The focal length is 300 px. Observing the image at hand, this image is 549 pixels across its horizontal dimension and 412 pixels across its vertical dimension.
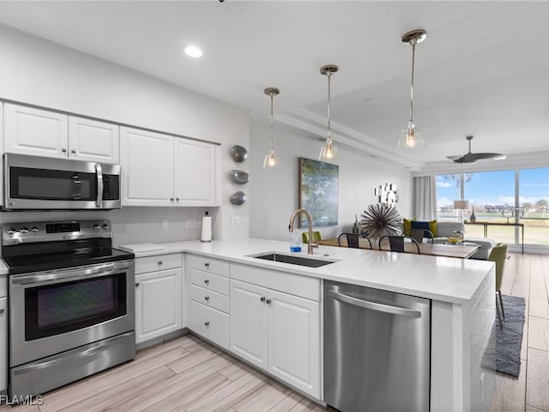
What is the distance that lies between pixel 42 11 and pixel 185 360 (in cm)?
271

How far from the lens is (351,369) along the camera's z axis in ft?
5.43

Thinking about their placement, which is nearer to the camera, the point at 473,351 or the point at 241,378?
the point at 473,351

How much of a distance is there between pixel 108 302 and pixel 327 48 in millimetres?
2625

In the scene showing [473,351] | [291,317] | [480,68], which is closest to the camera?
[473,351]

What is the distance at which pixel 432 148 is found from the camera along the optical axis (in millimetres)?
6995

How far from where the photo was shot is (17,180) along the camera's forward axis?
215 cm

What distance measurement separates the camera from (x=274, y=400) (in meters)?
1.93

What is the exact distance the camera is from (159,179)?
297cm

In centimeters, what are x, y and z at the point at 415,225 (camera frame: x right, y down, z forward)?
(359, 50, 741)

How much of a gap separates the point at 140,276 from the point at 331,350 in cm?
170

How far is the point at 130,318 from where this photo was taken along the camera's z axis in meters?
2.45

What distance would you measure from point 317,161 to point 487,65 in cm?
309

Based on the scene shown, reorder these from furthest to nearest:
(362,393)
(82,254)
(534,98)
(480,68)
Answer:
(534,98)
(480,68)
(82,254)
(362,393)

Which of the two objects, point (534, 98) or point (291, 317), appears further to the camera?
point (534, 98)

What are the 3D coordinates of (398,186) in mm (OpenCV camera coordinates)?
(3809, -606, 8915)

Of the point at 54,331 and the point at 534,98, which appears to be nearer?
the point at 54,331

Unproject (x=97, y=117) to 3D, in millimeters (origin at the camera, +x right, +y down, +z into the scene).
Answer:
(-1489, -745, 2559)

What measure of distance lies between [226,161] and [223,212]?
601mm

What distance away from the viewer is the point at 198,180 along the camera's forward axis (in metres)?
3.31

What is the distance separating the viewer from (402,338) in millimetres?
1452

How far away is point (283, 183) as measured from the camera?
4962mm

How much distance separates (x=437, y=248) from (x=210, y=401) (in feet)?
10.9
